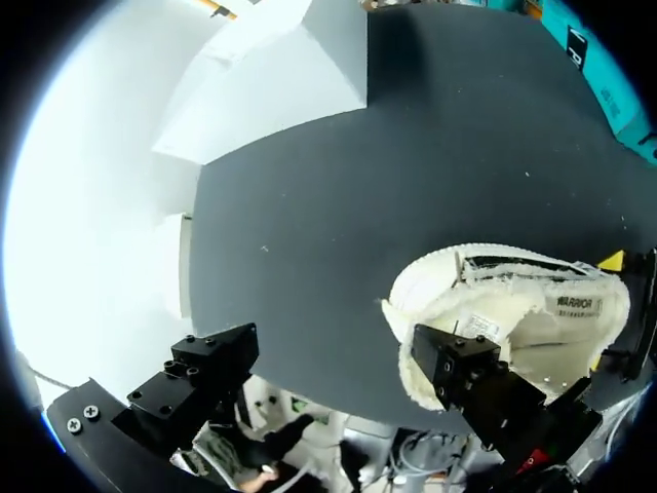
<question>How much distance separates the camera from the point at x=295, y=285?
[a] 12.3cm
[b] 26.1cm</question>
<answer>b</answer>
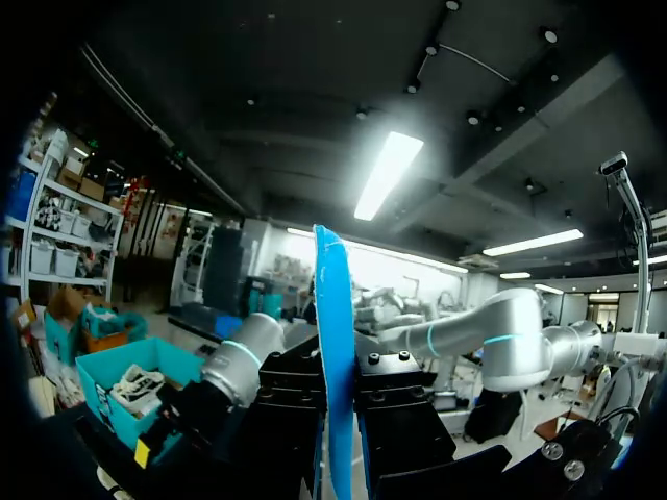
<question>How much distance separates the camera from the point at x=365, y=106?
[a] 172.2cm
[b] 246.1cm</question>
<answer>a</answer>
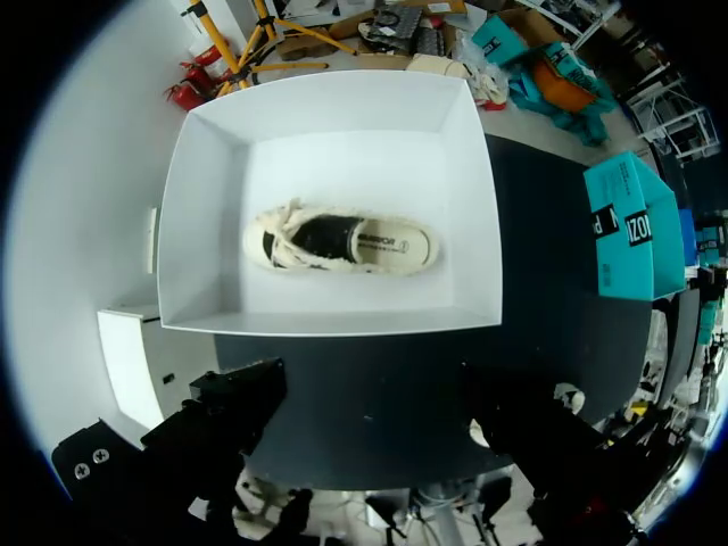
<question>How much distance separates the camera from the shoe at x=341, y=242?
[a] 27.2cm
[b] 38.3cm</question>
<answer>a</answer>
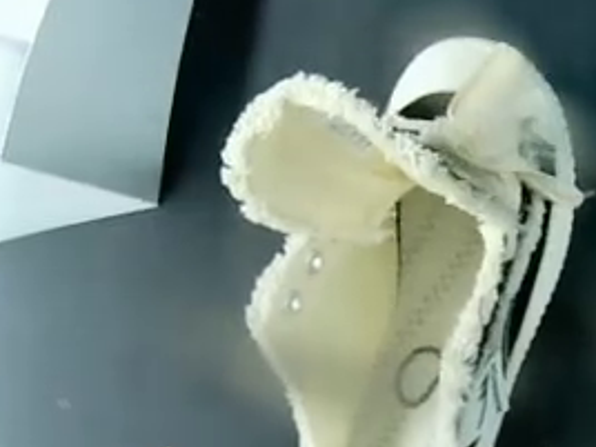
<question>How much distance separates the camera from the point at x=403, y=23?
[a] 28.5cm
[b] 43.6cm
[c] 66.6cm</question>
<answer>a</answer>
